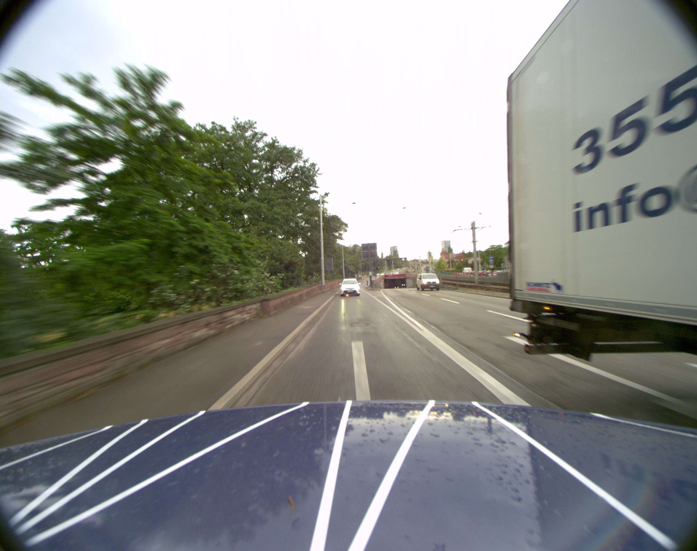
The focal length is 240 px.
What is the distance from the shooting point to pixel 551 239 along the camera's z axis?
251cm

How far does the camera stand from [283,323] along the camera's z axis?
28.6 ft

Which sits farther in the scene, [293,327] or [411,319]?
[411,319]

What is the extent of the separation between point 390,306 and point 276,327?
6409 millimetres

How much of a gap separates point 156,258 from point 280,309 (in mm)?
5015

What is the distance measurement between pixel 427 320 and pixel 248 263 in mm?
7995

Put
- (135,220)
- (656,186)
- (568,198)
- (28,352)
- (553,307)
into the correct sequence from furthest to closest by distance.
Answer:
(135,220) > (28,352) > (553,307) > (568,198) > (656,186)

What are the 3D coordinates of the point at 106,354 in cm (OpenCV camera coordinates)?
(-355, 110, 356)

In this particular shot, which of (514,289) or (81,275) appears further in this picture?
(81,275)

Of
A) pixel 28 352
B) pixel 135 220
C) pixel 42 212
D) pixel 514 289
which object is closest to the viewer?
pixel 514 289

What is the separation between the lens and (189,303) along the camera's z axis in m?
8.43

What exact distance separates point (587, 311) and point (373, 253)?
46.1 metres

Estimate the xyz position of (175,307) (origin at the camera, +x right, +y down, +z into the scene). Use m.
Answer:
(-5.65, 0.96, 7.93)

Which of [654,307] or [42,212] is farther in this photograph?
[42,212]

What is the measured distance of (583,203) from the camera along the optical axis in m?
2.15

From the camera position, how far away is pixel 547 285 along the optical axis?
8.54ft

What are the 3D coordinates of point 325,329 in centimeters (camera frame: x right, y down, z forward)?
(-79, 167, 804)

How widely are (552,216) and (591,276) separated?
0.72 metres

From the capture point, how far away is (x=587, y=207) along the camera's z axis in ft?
6.94

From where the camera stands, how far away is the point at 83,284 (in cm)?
633

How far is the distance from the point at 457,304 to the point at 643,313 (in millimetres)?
10941

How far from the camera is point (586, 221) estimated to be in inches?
84.4

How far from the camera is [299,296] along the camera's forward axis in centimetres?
1588
